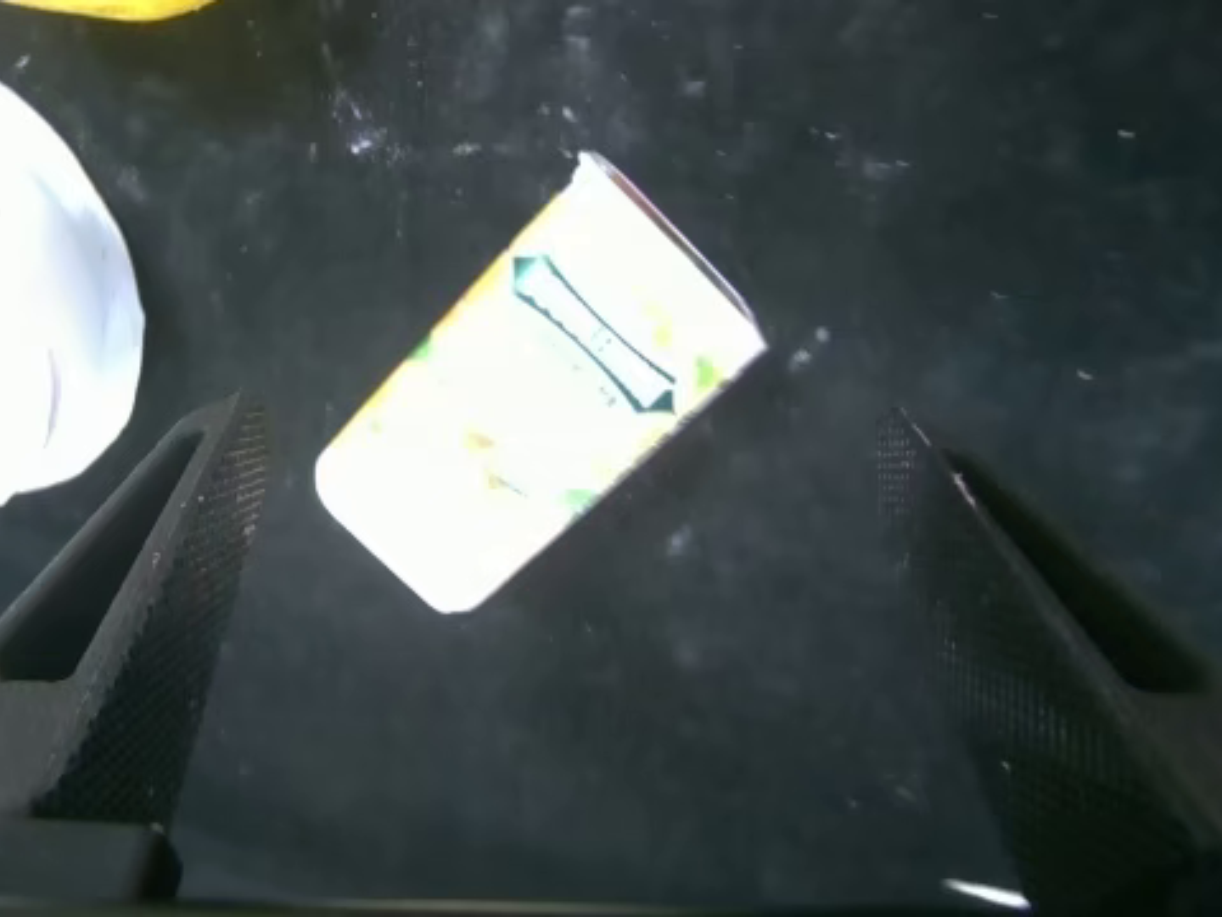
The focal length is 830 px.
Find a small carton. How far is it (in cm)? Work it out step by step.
Pixel: (535, 383)
Opposite edges: (384, 565), (684, 239)
Span in pixels = √((684 - 384)² + (565 - 239)²) = 443 px
Real span ≈ 8.2 cm
Distance = focal length · real span / span in pixels = 830 · 8.2 / 443 = 15.4 cm
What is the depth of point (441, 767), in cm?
22.6
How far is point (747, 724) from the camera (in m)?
0.202
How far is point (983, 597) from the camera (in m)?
0.095
